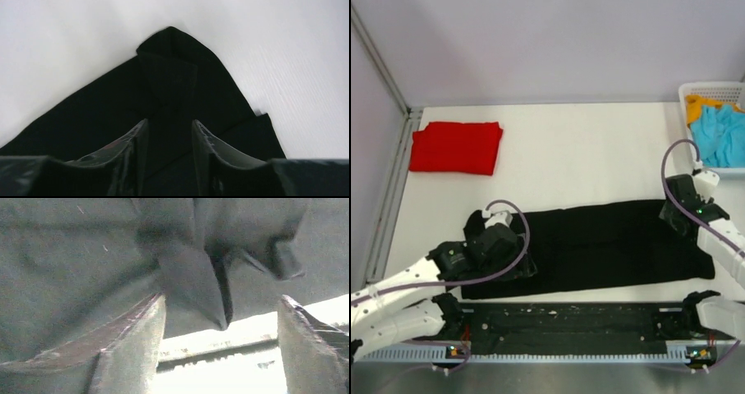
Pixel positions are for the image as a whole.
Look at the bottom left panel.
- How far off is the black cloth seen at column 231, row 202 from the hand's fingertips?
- 3.3 in
